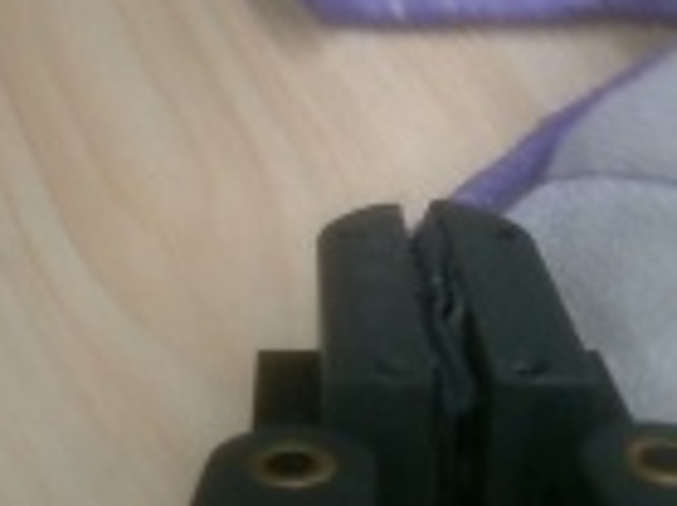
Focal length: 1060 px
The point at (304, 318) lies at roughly 12.9 cm from the camera.
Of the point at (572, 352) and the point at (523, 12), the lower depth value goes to the point at (572, 352).
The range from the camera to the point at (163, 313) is 12.9 cm.
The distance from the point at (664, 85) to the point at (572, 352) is 5.2 cm.
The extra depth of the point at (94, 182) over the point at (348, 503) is 7.0 cm.
